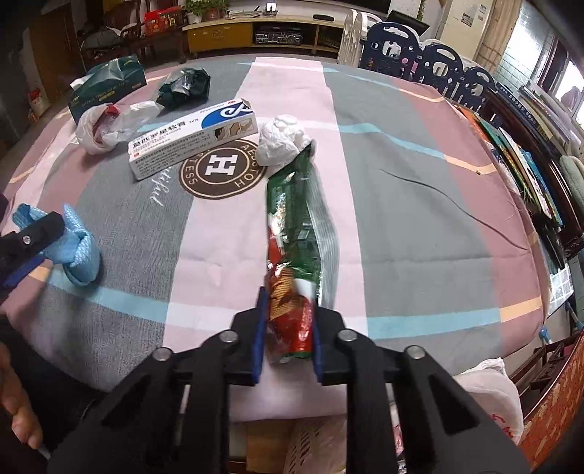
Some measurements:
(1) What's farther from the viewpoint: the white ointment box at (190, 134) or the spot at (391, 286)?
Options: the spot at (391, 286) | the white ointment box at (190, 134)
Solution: the white ointment box at (190, 134)
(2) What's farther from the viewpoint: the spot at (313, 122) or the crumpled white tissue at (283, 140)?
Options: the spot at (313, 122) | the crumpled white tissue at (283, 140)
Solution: the spot at (313, 122)
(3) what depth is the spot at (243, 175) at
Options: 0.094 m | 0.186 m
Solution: 0.186 m
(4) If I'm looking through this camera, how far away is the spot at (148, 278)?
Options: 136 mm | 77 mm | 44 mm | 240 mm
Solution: 136 mm
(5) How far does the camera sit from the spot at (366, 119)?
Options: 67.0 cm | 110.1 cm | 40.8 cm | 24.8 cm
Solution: 24.8 cm
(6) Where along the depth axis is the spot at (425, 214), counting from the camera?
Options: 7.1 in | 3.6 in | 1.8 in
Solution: 7.1 in
